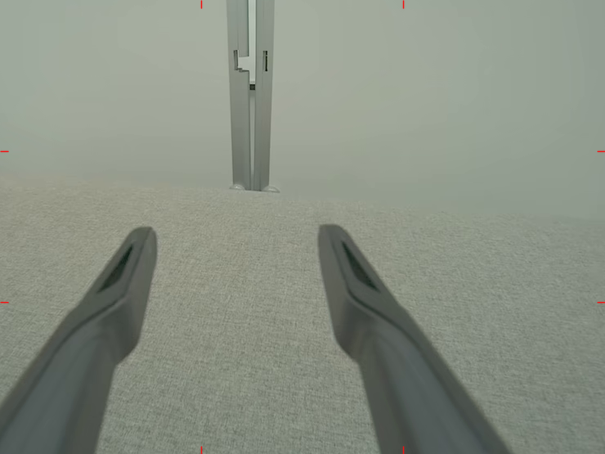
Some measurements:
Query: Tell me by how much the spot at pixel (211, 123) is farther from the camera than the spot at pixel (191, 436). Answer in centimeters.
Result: 55.0
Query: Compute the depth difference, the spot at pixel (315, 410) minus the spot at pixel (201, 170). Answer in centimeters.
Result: -57.7
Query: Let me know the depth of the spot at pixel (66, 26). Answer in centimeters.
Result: 68.7
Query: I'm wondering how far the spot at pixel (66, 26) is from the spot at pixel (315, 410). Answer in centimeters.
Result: 80.5
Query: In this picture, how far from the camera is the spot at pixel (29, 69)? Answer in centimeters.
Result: 73.1
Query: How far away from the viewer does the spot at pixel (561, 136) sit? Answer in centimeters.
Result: 74.3
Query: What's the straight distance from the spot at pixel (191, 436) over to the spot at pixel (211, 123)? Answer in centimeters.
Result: 64.6
